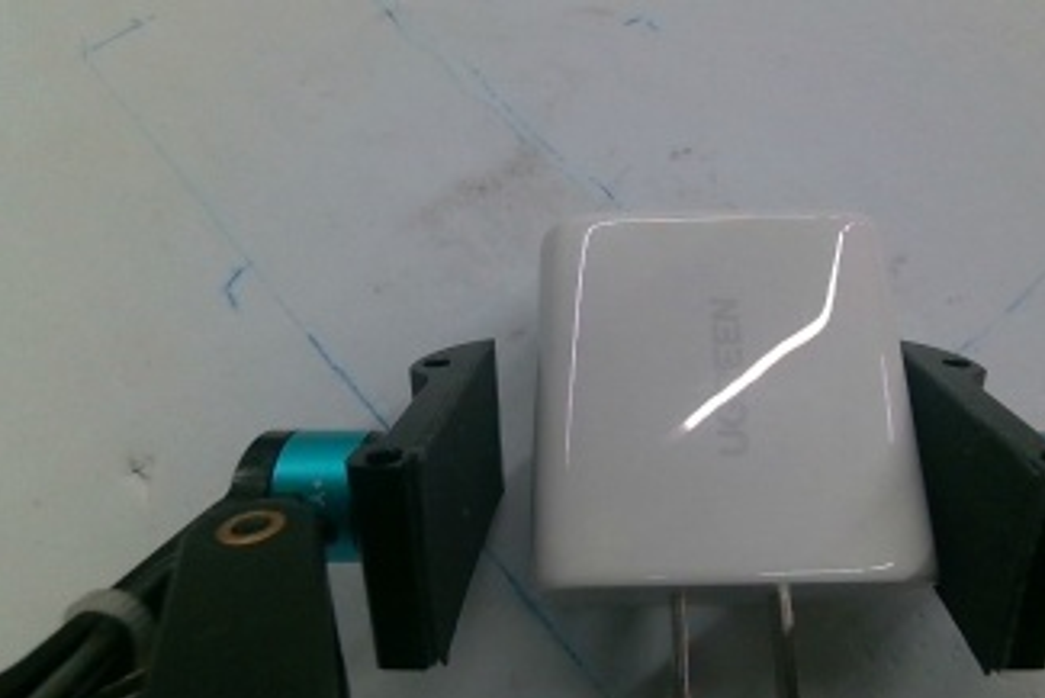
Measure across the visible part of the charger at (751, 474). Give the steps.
True span ≈ 4.3 cm
Edge pixels: (538, 474), (917, 474)
Span in pixels = 917 - 538 = 379 px
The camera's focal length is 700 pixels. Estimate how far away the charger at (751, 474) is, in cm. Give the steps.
Depth = focal length * true span / span in pixels = 700 * 4.3 / 379 = 7.9 cm
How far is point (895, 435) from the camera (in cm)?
8.0
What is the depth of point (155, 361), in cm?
11.5
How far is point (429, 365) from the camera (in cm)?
9.1
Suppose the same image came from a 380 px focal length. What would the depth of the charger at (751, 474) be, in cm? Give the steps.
Depth = focal length * true span / span in pixels = 380 * 4.3 / 379 = 4.3 cm
